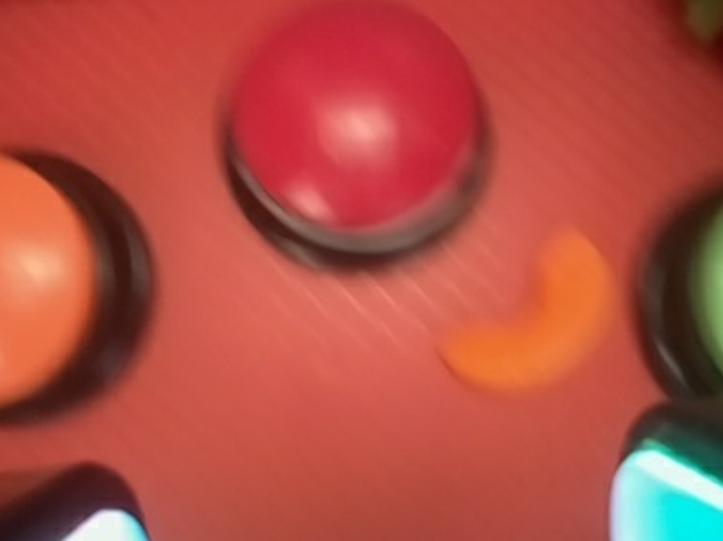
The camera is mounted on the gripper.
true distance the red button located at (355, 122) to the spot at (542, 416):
4.4 inches.
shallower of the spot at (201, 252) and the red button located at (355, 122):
The red button located at (355, 122).
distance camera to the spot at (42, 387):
7.1 inches.
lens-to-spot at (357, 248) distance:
7.4 inches.
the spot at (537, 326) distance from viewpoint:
7.5 inches.
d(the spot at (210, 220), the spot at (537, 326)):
4.4 inches.
